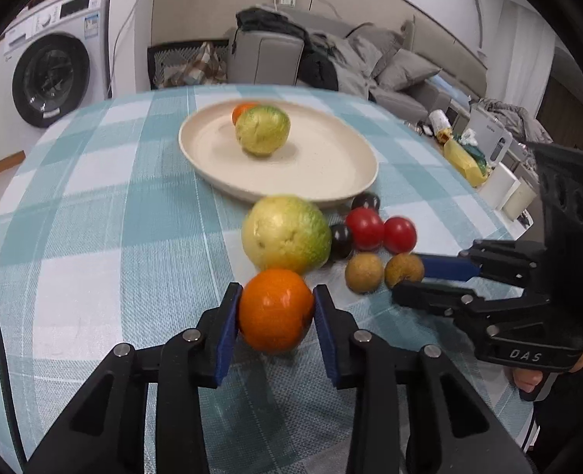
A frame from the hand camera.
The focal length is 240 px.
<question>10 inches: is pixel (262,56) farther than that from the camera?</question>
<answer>Yes.</answer>
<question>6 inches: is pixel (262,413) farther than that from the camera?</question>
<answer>No.</answer>
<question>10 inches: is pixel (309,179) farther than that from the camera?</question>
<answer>No.</answer>
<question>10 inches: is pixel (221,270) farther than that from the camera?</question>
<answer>No.</answer>
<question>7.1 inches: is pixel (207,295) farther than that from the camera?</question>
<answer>No.</answer>
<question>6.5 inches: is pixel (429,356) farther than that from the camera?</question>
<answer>No.</answer>
